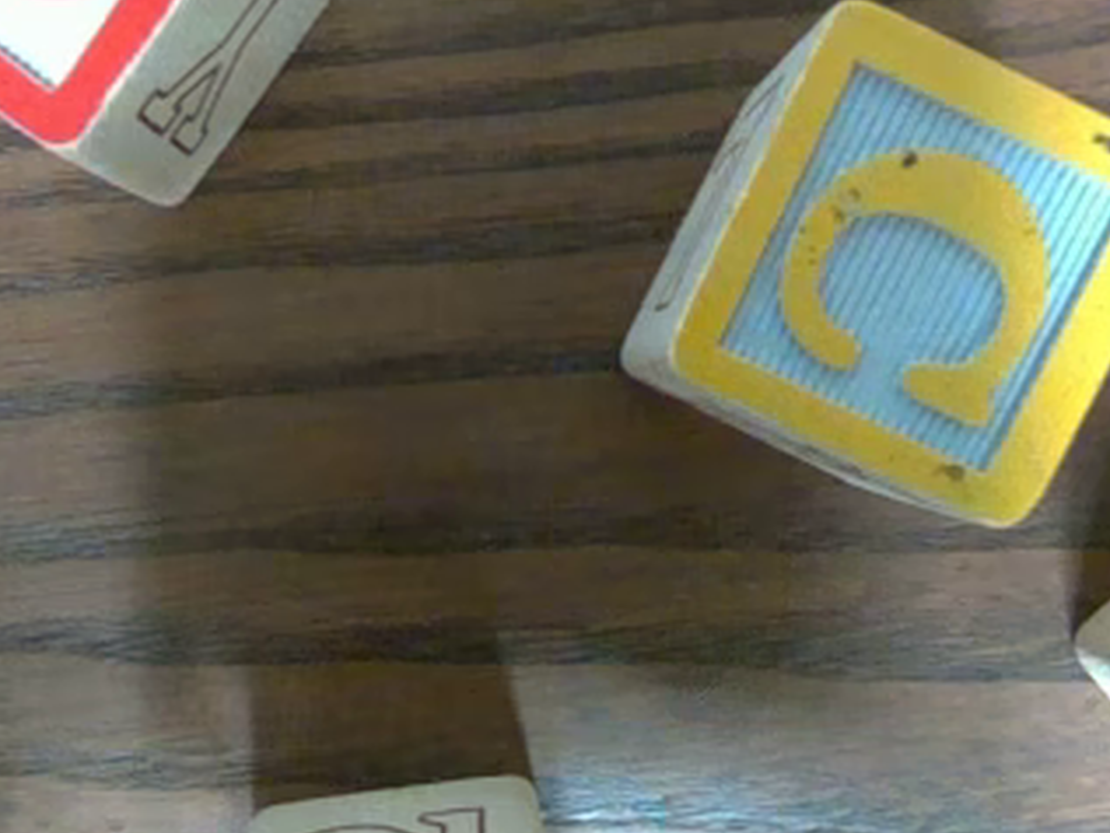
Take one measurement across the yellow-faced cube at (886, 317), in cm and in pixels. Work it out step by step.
Physical size ≈ 3.0 cm
Endpoints: (816, 458), (1010, 70)
Size in pixels = √((1010 - 816)² + (458 - 70)²) = 434 px
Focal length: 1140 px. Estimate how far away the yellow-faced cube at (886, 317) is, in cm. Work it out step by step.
Distance = focal length · physical size / size in pixels = 1140 · 3.0 / 434 = 7.9 cm
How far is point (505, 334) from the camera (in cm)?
11.3
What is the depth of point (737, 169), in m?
0.09
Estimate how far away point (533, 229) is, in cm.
11.2
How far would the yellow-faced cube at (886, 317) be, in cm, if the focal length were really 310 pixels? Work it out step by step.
Distance = focal length · physical size / size in pixels = 310 · 3.0 / 434 = 2.1 cm
